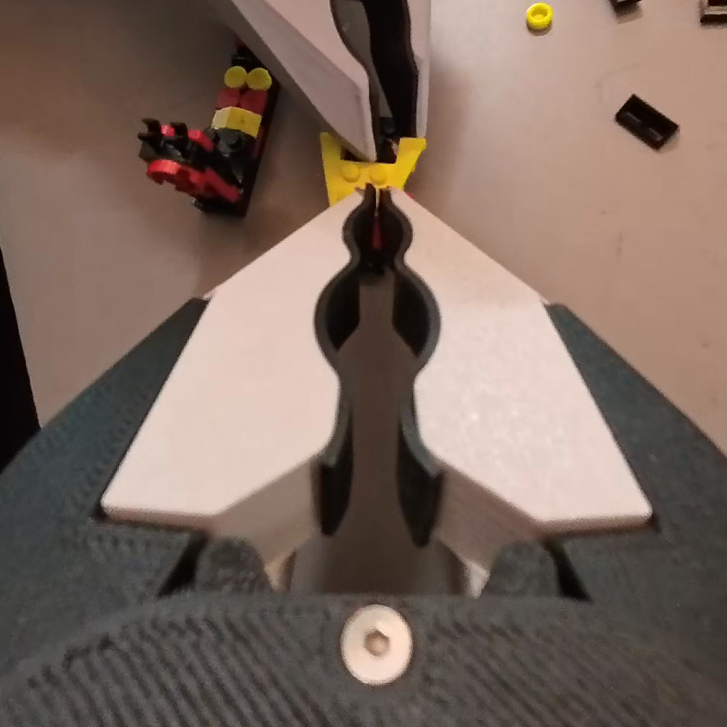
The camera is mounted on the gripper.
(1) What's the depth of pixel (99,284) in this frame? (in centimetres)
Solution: ~19cm.
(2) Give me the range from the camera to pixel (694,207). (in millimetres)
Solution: ~153mm.
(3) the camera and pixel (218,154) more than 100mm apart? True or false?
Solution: True.
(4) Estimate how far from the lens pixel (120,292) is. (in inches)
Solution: ~7in.
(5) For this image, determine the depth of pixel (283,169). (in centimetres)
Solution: ~18cm.
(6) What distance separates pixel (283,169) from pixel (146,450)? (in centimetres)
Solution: ~13cm.
